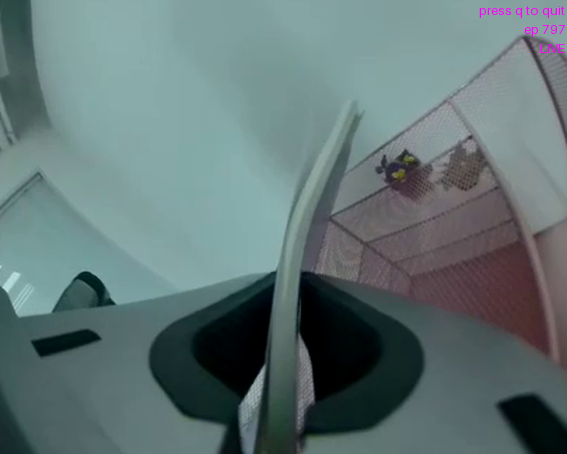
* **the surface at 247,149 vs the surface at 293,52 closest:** surface at 293,52
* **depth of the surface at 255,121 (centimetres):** 42.7
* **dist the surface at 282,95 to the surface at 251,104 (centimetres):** 7.5
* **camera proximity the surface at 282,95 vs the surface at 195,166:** surface at 282,95
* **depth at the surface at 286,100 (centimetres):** 37.1
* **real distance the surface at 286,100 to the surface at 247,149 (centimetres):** 16.7
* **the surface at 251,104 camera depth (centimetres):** 39.7
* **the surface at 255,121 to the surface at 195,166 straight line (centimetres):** 27.1
